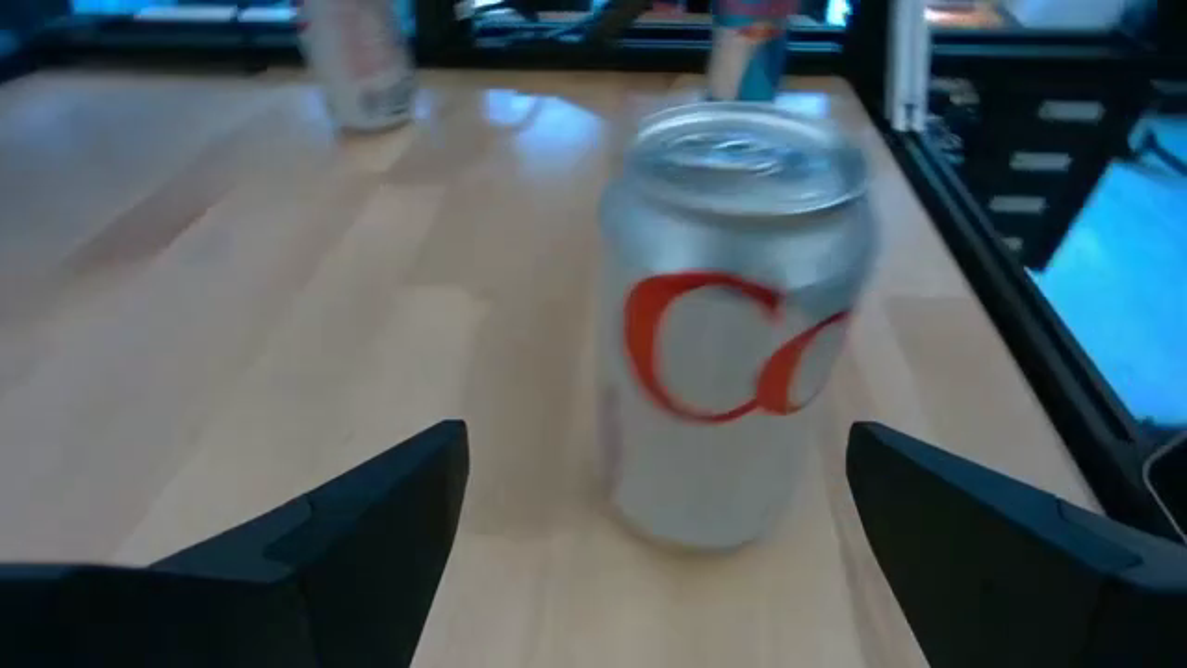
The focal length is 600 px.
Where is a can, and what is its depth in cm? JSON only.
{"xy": [739, 244], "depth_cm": 12.1}
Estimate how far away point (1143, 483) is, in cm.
19.6
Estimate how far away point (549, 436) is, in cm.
22.7
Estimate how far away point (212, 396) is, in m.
0.244
